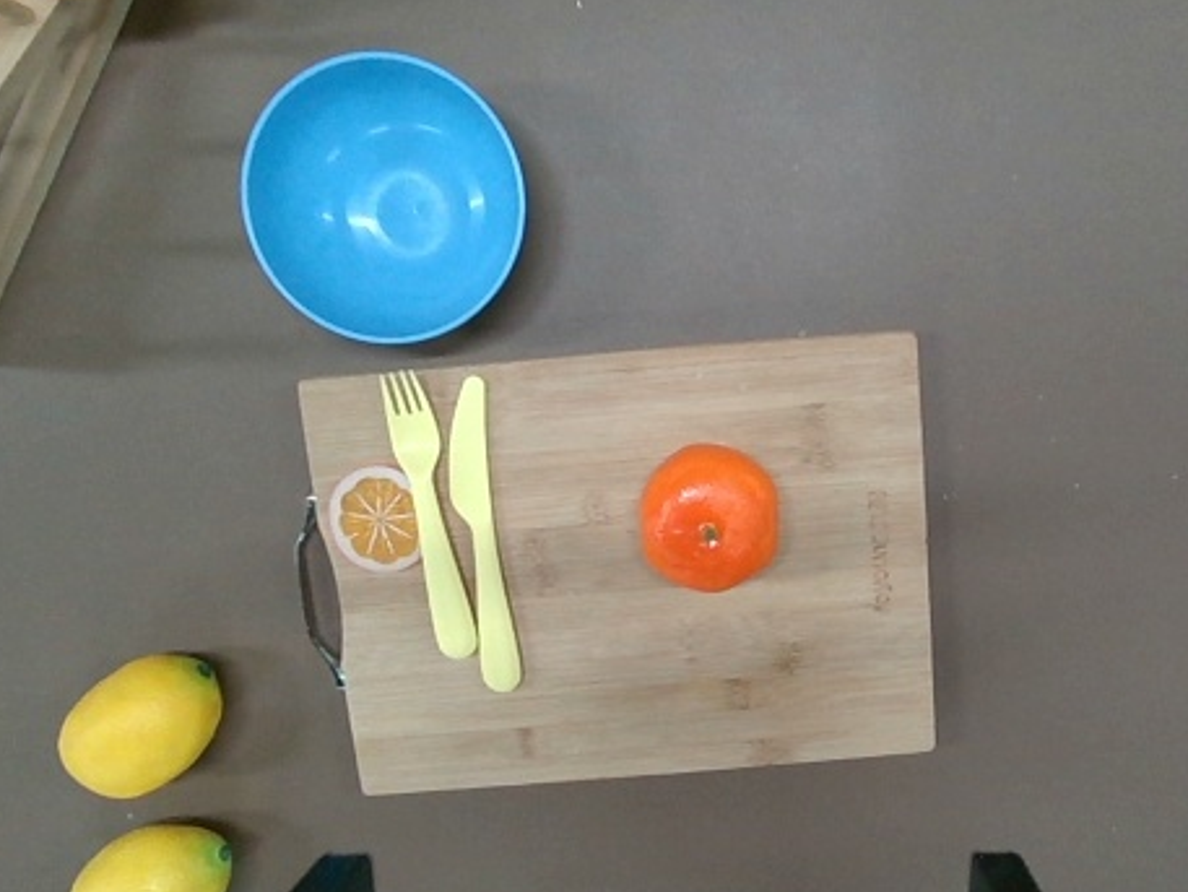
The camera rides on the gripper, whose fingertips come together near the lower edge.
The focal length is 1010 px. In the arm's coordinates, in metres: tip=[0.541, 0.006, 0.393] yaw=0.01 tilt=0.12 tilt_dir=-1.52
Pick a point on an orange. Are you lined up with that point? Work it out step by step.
Orange: pixel (710, 516)
Spot straight below the gripper: (713, 482)
Gap right in the picture ≈ -0.001 m
Gap up in the picture ≈ -0.016 m
Picture right, in the arm's axes = (cos(yaw), sin(yaw)) = (cos(0.01), sin(0.01)) = (1.000, 0.010)
Picture up, in the arm's axes = (-sin(yaw), cos(yaw)) = (-0.010, 1.000)
Move = gap right × picture right + gap up × picture up = -0.001 × (1.000, 0.010) + (-0.016) × (-0.010, 1.000) = (-0.001, -0.016) m
Goal = tip + move = (0.541, 0.006) + (-0.001, -0.016) = (0.540, -0.010) m
Distance to move = √((-0.001)² + (-0.016)²) = 0.016 m
Lined up (within 0.02 m)? 0.016 < 0.02, so yes
